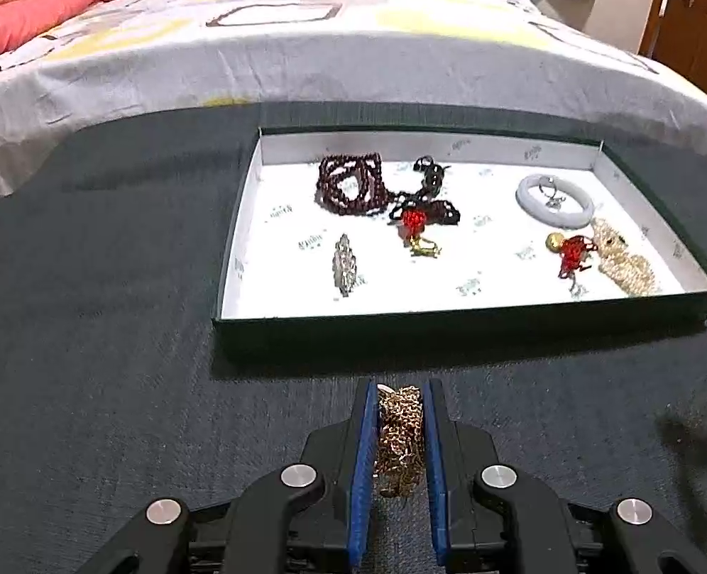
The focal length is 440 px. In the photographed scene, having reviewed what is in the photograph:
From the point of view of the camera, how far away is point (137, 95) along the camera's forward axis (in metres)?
0.510

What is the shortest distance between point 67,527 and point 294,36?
21.53 inches

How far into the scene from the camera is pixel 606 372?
21.9cm

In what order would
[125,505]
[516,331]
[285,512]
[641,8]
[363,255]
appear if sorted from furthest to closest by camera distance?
1. [641,8]
2. [363,255]
3. [516,331]
4. [125,505]
5. [285,512]

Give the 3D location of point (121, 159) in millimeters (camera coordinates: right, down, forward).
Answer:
(-246, -130, 398)

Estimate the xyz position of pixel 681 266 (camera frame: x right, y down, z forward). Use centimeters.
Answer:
(25.0, -1.6, 26.8)

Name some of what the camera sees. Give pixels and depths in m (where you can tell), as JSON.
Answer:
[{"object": "pale bangle", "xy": [552, 196]}, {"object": "small silver brooch", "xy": [345, 264], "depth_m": 0.267}, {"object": "dark counter", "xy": [45, 338], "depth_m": 0.227}, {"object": "bunched gold chain", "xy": [398, 438]}, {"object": "shallow green tray", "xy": [463, 328], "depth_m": 0.213}, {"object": "red charm", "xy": [573, 253], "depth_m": 0.274}]

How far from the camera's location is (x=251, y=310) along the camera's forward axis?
24.7 cm

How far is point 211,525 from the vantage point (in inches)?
2.78

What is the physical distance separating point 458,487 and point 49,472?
8.17 inches

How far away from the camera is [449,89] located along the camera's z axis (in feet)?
1.666

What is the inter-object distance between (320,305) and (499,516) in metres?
0.191

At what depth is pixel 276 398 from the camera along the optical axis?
0.687ft

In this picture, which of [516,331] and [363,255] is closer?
[516,331]

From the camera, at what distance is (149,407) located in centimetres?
20.1

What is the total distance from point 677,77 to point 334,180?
0.728 metres

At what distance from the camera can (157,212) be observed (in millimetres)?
319

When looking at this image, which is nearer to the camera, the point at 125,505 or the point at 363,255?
the point at 125,505
